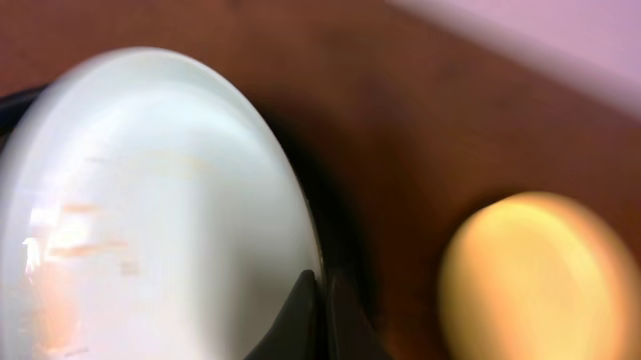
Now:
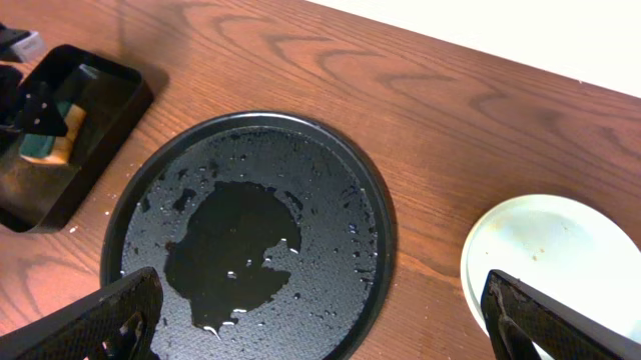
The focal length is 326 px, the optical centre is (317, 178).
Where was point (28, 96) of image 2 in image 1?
out of view
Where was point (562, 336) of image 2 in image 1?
on the gripper
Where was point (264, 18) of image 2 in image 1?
out of view
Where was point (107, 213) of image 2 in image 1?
out of view
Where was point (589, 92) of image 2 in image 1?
[531, 78]
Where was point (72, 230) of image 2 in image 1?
out of view
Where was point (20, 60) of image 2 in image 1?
out of view
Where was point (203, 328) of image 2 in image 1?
out of view
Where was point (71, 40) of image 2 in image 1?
out of view
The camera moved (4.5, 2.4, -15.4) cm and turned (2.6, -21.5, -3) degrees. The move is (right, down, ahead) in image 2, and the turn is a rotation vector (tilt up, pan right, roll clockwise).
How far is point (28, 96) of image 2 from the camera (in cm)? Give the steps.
In image 1: out of view, so can't triangulate
Depth: about 37.0 cm
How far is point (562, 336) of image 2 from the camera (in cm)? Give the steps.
In image 1: it moves with the camera, so can't triangulate
Depth: about 6.6 cm
